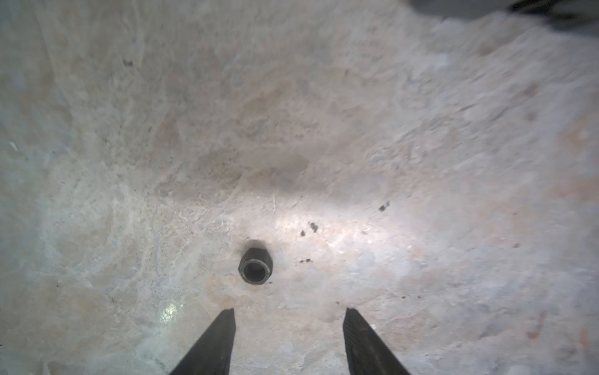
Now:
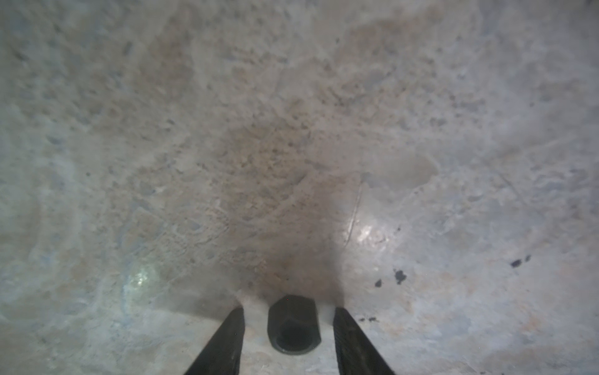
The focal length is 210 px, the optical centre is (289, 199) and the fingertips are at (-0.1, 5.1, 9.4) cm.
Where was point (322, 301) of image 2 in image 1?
[272, 250]
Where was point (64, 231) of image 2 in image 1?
[124, 223]
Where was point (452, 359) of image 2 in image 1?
[376, 287]
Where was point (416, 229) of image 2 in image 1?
[311, 195]
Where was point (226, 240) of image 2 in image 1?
[208, 217]
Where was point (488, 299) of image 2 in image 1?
[377, 236]
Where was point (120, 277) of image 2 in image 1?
[154, 249]
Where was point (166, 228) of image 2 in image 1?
[175, 214]
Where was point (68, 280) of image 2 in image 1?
[126, 255]
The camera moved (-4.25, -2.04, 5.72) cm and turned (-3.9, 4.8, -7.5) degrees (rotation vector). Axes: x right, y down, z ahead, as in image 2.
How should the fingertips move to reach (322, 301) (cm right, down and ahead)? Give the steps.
Same point in image 1: (272, 250)
Lens distortion: small
Without the rotation = (272, 250) rotated by (3.9, -4.8, 7.5) degrees = (249, 232)
Parallax in x = 249 - 322 = -73 px
Pixels from centre = 249 - 289 = -40 px
Depth = (focal length * move right - pixels from centre * move ahead) / parallax = (210 * (-4.25) - (-40) * 5.72) / (-73) = (-892.5 - (-228.8)) / (-73) = -663.7 / (-73) = 9.1 cm
Right of the camera ≈ 1.4 cm
Down from the camera ≈ 4.1 cm
Offset = (right, down, depth) - fingertips = (1.4, 4.1, 9.1) - (-0.1, 5.1, 9.4) = (1.5, -1.0, -0.3) cm
If I closed now, would that point be between the fingertips? maybe
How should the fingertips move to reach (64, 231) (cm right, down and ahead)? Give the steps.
Same point in image 1: (124, 223)
Lens distortion: small
Without the rotation = (124, 223) rotated by (3.9, -4.8, 7.5) degrees = (93, 185)
Parallax in y = 185 - 231 = -46 px
Pixels from centre = 185 - 199 = -14 px
Depth = (focal length * move down - pixels from centre * move ahead) / parallax = (210 * (-2.04) - (-14) * 5.72) / (-46) = (-428.4 - (-80.08)) / (-46) = -348.32 / (-46) = 7.6 cm
Right of the camera ≈ -8.1 cm
Down from the camera ≈ 1.0 cm
Offset = (right, down, depth) - fingertips = (-8.1, 1.0, 7.6) - (-0.1, 5.1, 9.4) = (-8.0, -4.1, -1.8) cm
If I closed now, would that point be between the fingertips? no
